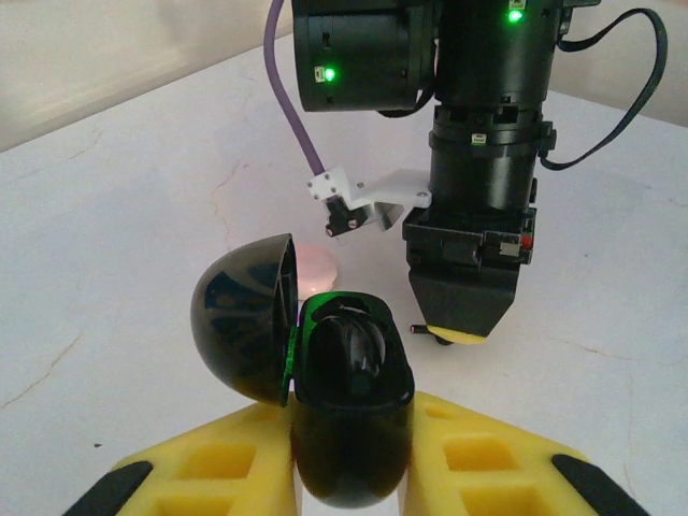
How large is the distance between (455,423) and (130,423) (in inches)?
9.56

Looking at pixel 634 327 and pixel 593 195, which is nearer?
pixel 634 327

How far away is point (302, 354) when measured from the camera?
0.236 ft

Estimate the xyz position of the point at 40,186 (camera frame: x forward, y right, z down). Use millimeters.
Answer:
(409, -298, -69)

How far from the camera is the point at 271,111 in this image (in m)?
0.532

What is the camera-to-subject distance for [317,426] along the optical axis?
0.063 meters

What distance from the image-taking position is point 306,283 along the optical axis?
31.0 cm

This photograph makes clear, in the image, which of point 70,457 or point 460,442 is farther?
point 70,457

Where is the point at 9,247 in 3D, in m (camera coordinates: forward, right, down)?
(0.350, -0.281, -0.008)

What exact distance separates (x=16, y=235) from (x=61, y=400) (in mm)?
182

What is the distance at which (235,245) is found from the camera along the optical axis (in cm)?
36.1

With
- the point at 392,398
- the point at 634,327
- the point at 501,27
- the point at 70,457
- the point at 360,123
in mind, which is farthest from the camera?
the point at 360,123

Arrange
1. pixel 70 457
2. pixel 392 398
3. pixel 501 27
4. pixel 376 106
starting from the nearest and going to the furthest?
1. pixel 392 398
2. pixel 501 27
3. pixel 376 106
4. pixel 70 457

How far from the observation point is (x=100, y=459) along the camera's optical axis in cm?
23.6

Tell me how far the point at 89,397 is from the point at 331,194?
19.7 centimetres

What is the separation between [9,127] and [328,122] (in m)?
0.362

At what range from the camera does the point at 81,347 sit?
11.25 inches

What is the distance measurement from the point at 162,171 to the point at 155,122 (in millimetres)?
109

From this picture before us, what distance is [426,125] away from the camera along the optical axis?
0.523 m

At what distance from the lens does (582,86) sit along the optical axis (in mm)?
636

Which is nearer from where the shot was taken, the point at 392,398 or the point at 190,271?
the point at 392,398

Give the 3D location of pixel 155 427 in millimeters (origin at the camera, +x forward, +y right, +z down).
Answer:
(250, -113, 101)
